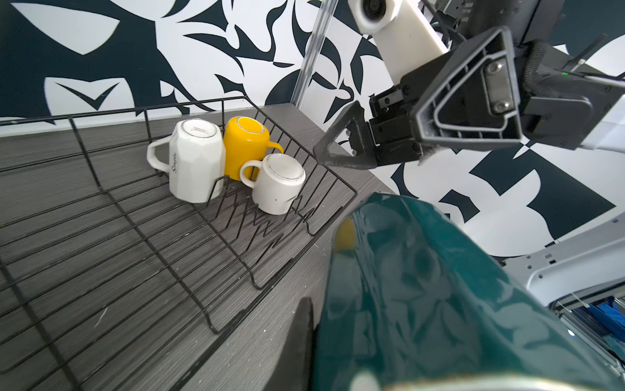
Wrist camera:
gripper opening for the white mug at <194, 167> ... 10.8cm
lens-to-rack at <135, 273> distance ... 29.4cm
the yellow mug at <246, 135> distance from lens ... 38.9cm
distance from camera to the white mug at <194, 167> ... 32.6cm
